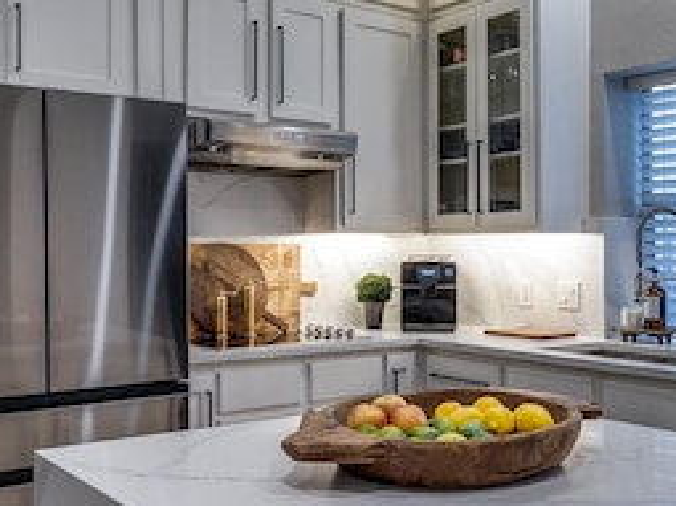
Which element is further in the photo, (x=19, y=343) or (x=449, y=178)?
(x=449, y=178)

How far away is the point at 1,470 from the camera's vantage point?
2.66m

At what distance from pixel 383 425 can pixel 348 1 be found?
2842 mm

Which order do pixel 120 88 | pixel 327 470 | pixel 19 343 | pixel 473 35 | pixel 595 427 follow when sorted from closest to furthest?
pixel 327 470 < pixel 595 427 < pixel 19 343 < pixel 120 88 < pixel 473 35

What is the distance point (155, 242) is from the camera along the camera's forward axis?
9.64 ft

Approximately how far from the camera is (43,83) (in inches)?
124

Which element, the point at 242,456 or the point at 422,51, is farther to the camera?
the point at 422,51

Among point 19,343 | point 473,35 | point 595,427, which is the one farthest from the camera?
point 473,35

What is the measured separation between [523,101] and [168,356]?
187 centimetres

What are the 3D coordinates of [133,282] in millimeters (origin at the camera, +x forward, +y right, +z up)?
(2888, -659, -96)

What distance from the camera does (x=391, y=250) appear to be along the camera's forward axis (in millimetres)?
4472

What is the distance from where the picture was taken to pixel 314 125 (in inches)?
152

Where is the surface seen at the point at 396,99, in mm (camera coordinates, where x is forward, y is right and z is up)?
(4188, 279, 723)

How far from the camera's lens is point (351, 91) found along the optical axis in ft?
13.2

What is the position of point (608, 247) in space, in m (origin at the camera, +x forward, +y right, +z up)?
(3.83, 1.18, 0.02)

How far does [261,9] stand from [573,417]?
2639 millimetres

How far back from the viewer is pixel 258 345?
3581mm

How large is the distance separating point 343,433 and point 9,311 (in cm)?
155

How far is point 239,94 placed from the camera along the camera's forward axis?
3.65m

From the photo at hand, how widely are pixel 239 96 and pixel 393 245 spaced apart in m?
1.23

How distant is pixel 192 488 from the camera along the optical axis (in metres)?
1.43

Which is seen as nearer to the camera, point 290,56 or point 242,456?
point 242,456

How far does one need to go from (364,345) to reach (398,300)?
2.56 ft
